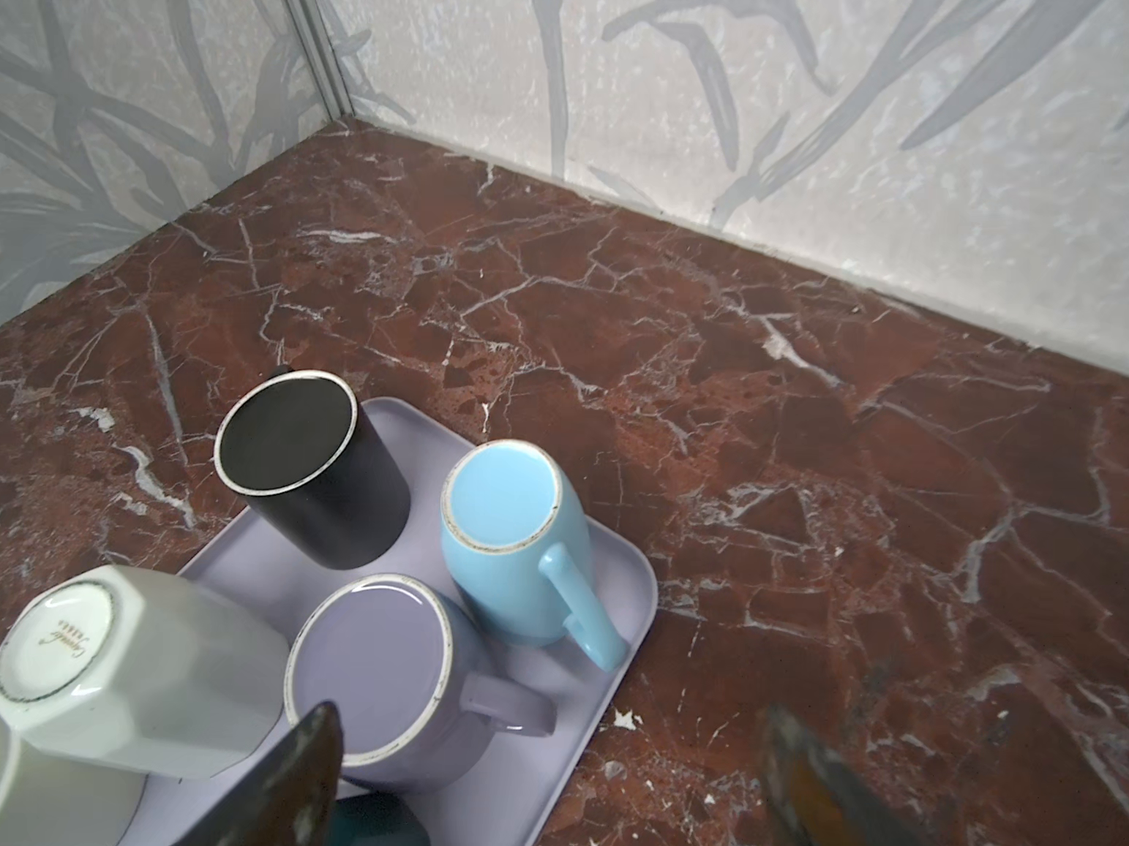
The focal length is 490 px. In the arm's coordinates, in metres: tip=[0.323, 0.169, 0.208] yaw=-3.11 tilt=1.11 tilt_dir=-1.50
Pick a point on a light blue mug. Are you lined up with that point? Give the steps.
Light blue mug: at (514, 534)
Spot straight below the gripper: (581, 794)
Offset right in the picture ≈ -0.023 m
Offset up in the picture ≈ 0.084 m
Picture right, in the arm's axes = (cos(yaw), sin(yaw)) = (cos(-3.11), sin(-3.11)) = (-1.000, -0.032)
Picture up, in the arm's axes = (-sin(yaw), cos(yaw)) = (0.032, -1.000)
Move = offset right × picture right + offset up × picture up = -0.023 × (-1.000, -0.032) + 0.084 × (0.032, -1.000) = (0.026, -0.083) m
Goal = tip + move = (0.323, 0.169) + (0.026, -0.083) = (0.349, 0.086) m
Length of the move = √(0.026² + (-0.083)²) = 0.087 m
Lined up (within 0.02 m)? 0.087 ≥ 0.02, so no
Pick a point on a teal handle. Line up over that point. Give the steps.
Teal handle: at (593, 632)
Spot straight below the gripper: (581, 794)
Offset right in the picture ≈ 0.010 m
Offset up in the picture ≈ 0.059 m
Picture right, in the arm's axes = (cos(yaw), sin(yaw)) = (cos(-3.11), sin(-3.11)) = (-1.000, -0.032)
Picture up, in the arm's axes = (-sin(yaw), cos(yaw)) = (0.032, -1.000)
Move = offset right × picture right + offset up × picture up = 0.010 × (-1.000, -0.032) + 0.059 × (0.032, -1.000) = (-0.008, -0.059) m
Goal = tip + move = (0.323, 0.169) + (-0.008, -0.059) = (0.315, 0.110) m
Length of the move = √((-0.008)² + (-0.059)²) = 0.060 m
Lined up to begin with (within 0.02 m)? 0.060 ≥ 0.02, so no
